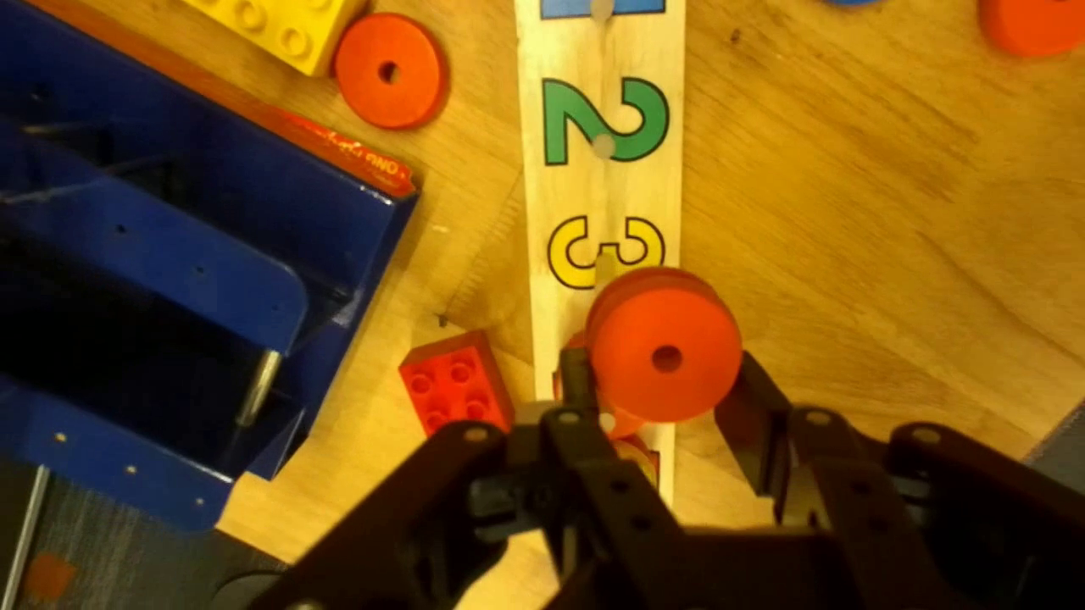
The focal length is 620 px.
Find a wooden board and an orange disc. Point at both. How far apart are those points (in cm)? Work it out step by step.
Wooden board: at (604, 58), depth ≈ 20.1 cm
Orange disc: at (390, 58), depth ≈ 20.5 cm
Gap in the image plane ≈ 7.0 cm
Depth gap = 20.5 − 20.1 = 0.4 cm
Total distance = √(gap in the image plane² + depth gap²) = √(7.0² + 0.4²) = 7.0 cm
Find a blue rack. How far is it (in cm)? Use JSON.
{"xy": [197, 246], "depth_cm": 15.6}
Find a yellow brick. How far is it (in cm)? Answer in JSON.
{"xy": [295, 26], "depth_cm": 19.5}
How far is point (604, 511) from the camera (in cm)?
9.1
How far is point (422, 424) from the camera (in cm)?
23.7
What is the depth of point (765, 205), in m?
0.22
